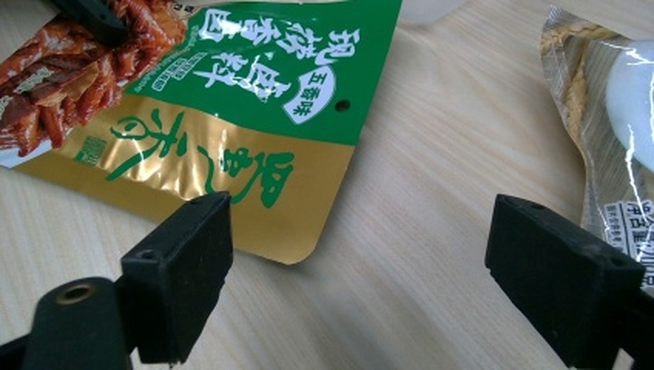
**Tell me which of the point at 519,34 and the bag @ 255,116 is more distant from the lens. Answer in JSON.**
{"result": "point at 519,34"}

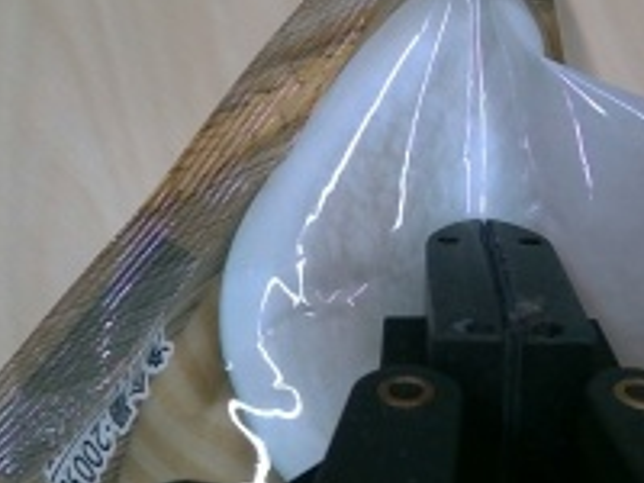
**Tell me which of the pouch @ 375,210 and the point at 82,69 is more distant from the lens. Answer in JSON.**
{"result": "point at 82,69"}

